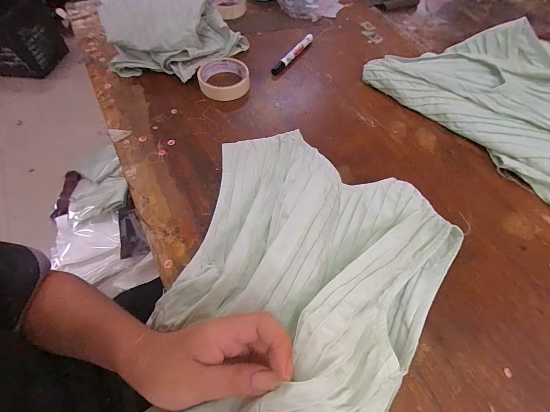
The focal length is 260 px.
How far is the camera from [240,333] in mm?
187

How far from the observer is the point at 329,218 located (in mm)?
321

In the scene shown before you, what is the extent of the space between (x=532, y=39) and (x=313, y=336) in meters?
0.573

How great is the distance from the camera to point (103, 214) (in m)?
1.080

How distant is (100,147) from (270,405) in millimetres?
1532

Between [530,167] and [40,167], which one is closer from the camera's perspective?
[530,167]

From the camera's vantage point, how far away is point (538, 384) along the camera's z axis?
0.262 m

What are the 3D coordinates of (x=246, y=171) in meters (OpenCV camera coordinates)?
(-0.042, -0.050, 0.378)

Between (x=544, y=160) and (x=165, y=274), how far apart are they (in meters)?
0.530

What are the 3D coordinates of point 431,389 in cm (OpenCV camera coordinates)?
(15.4, 18.1, 25.9)

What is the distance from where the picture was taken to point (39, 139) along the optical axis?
1454 mm

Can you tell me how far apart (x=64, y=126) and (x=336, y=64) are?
5.107 ft

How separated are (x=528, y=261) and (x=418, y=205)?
0.498 ft

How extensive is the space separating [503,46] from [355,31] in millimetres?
269

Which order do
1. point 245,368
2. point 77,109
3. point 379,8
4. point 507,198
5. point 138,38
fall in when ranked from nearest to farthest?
point 245,368 < point 507,198 < point 138,38 < point 379,8 < point 77,109

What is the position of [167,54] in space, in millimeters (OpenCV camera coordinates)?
(-190, -267, 462)

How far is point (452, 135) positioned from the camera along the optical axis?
432 mm

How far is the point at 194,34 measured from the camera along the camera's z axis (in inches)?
17.99

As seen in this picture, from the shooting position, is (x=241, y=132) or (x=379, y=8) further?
(x=379, y=8)

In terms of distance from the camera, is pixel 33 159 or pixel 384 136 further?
pixel 33 159

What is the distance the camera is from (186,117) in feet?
1.470

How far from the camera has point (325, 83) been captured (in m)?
0.501

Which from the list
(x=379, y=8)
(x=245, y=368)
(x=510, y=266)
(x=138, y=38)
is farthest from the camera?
(x=379, y=8)
